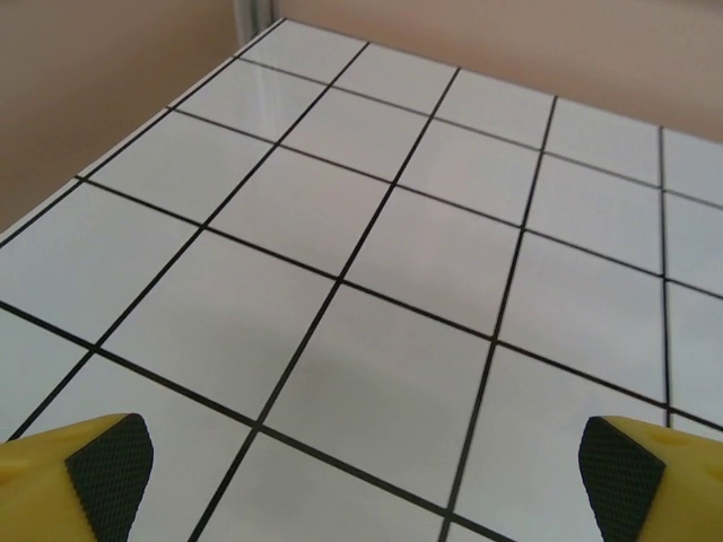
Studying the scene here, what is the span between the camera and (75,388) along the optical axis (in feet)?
0.747

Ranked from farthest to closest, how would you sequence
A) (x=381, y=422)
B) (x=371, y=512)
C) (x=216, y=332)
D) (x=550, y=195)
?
(x=550, y=195), (x=216, y=332), (x=381, y=422), (x=371, y=512)

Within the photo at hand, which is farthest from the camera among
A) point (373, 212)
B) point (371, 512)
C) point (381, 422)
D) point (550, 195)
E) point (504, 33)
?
point (504, 33)

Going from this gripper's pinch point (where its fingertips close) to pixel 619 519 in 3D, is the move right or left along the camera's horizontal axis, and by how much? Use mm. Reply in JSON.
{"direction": "right", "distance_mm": 46}

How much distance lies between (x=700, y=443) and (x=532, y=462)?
164 mm

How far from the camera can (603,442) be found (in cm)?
8.5

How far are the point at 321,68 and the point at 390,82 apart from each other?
0.070 metres

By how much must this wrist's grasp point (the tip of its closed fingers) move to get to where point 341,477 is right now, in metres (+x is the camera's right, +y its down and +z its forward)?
(-0.010, 0.063, 0.119)

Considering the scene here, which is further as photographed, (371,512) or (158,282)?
(158,282)

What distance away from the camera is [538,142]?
15.28 inches

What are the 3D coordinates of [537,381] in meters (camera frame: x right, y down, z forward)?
(0.100, 0.061, 0.251)

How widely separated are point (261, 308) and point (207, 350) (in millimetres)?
39

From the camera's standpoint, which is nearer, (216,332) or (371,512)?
(371,512)

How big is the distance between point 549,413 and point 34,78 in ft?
1.287

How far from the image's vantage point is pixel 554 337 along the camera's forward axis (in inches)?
10.62

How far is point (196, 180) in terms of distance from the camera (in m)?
0.328

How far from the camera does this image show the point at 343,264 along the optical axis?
0.291m

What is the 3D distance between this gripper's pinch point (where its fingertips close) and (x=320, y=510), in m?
0.133

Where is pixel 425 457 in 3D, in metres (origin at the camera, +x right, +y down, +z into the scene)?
(0.033, 0.091, 0.221)

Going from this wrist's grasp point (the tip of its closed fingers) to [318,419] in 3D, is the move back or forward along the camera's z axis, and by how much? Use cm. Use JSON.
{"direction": "forward", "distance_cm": 13.5}

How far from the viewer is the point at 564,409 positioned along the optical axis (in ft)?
0.793

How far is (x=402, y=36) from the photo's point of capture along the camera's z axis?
46.9 centimetres

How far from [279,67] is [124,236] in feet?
0.783

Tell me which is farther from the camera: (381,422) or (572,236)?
(572,236)

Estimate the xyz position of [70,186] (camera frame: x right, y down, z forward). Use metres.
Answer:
(-0.205, -0.062, 0.314)

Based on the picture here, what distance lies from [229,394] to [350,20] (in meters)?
0.420

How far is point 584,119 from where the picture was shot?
1.364ft
